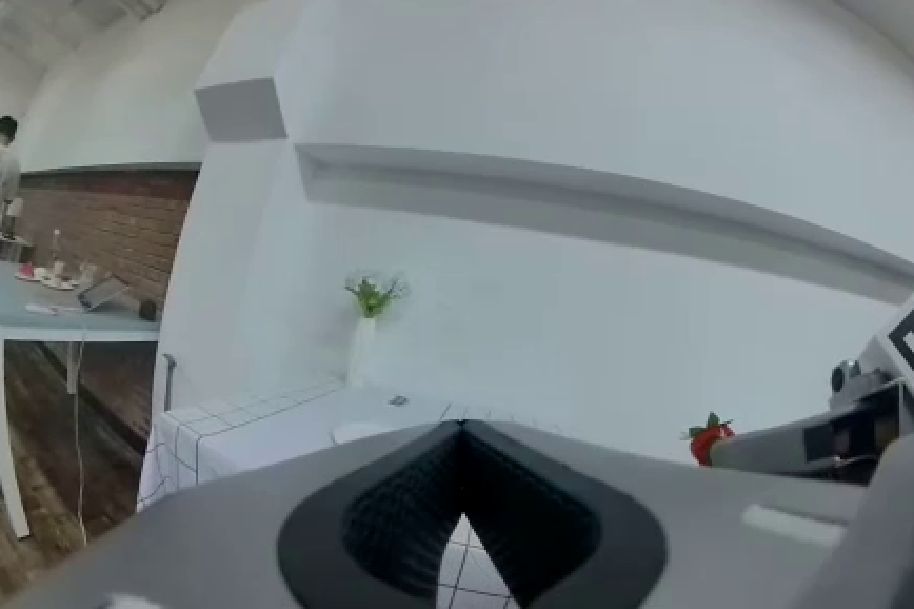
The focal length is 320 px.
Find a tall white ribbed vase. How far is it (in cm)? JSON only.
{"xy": [365, 338], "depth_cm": 89.5}
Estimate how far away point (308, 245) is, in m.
1.072
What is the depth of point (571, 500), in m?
0.061
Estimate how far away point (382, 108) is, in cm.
95.5
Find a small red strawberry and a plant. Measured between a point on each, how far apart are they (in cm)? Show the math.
Small red strawberry: pixel (706, 435), depth ≈ 17.4 cm
Plant: pixel (373, 289), depth ≈ 86.8 cm
Offset in the image plane ≈ 43.4 cm
Depth offset = 86.8 - 17.4 = 69.4 cm
Distance = √(offset in the image plane² + depth offset²) = √(43.4² + 69.4²) = 81.9 cm
